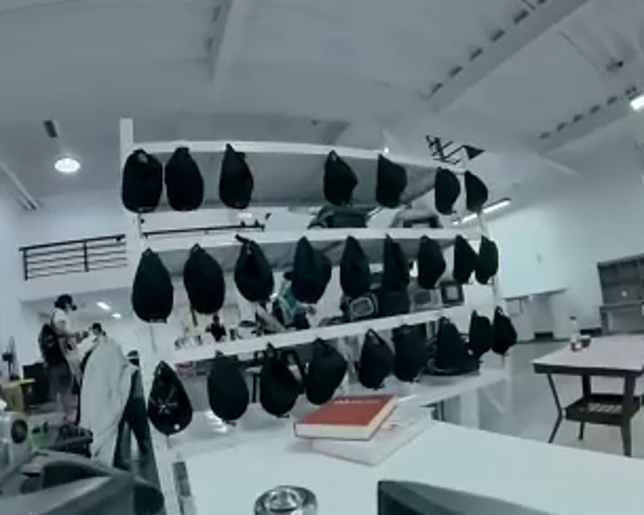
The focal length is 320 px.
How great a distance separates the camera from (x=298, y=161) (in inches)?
60.84

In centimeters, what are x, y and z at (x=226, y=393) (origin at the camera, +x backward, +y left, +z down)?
(-97.8, 31.4, 46.1)

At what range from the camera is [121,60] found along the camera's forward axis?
171.6 cm

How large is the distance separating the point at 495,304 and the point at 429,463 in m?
1.612

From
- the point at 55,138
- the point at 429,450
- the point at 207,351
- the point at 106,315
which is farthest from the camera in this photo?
the point at 106,315

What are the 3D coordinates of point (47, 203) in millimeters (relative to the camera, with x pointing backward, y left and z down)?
(-5407, 5795, -1468)

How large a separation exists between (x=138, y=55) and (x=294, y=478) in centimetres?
240.9

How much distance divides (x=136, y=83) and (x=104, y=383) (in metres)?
1.885

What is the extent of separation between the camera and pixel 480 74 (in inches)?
97.04

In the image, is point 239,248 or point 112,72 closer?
point 239,248

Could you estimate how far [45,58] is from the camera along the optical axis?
1.406 metres

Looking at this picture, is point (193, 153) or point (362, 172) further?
point (362, 172)

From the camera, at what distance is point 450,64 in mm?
2557

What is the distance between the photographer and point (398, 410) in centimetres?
75.3

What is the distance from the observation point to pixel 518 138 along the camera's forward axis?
145.08 inches

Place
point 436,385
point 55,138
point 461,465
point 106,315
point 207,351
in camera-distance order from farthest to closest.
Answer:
point 106,315, point 55,138, point 436,385, point 207,351, point 461,465

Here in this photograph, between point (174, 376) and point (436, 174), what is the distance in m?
1.732

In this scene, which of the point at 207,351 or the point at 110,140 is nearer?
the point at 207,351

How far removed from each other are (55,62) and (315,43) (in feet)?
5.573

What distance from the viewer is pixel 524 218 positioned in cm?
510.1

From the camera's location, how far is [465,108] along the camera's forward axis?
3188mm

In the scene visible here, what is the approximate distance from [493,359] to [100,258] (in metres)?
6.765

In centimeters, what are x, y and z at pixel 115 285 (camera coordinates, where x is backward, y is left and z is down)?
(-559.2, 416.8, 45.1)
